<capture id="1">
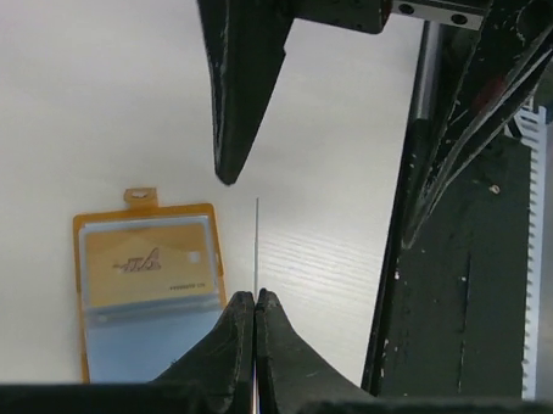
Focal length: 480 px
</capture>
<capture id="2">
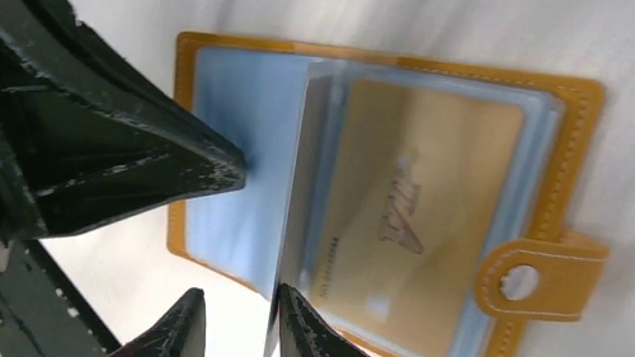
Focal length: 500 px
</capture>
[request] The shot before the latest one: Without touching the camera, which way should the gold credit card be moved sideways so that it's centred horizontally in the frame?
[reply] right
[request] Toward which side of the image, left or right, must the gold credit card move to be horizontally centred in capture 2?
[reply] left
